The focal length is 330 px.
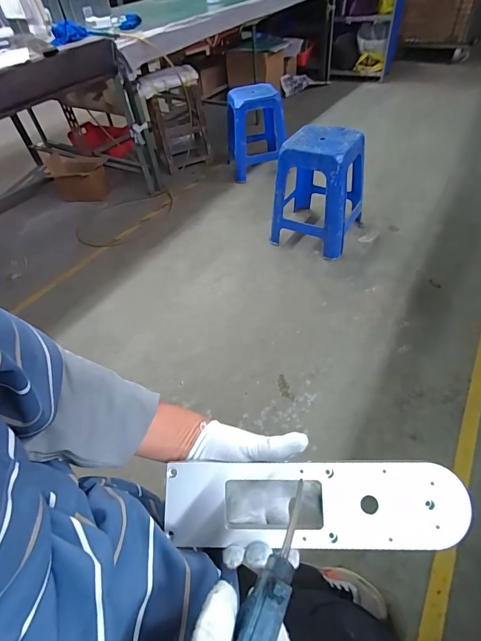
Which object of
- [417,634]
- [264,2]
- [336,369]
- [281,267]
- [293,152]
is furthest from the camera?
[264,2]

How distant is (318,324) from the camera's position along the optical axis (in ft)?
3.892

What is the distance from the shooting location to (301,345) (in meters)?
1.152

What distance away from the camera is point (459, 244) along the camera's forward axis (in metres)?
1.275

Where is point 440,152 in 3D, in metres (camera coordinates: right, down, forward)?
(0.929, -0.785, 1.519)

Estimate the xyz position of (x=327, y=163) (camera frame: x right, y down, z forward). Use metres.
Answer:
(0.294, -0.530, 1.108)

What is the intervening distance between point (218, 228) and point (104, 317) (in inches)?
27.01

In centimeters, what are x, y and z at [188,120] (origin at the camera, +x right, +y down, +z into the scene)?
(-29.8, -114.6, 189.5)

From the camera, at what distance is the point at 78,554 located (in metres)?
0.255

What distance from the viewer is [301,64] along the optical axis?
2228 millimetres

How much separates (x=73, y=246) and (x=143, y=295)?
509 mm

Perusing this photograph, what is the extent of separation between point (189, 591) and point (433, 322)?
3.556 feet

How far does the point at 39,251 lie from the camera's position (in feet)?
5.166

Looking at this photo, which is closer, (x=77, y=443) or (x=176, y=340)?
(x=77, y=443)

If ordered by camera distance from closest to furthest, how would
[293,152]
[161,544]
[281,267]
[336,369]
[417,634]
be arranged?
[161,544]
[417,634]
[336,369]
[293,152]
[281,267]

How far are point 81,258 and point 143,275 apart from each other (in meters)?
0.341

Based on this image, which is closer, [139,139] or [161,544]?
[161,544]

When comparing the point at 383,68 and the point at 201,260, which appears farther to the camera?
the point at 383,68

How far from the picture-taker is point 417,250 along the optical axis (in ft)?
4.253

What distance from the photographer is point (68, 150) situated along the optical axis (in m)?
2.019

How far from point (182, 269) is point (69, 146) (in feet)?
4.045

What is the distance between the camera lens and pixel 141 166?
1.781m

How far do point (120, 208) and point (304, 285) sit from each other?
1094mm
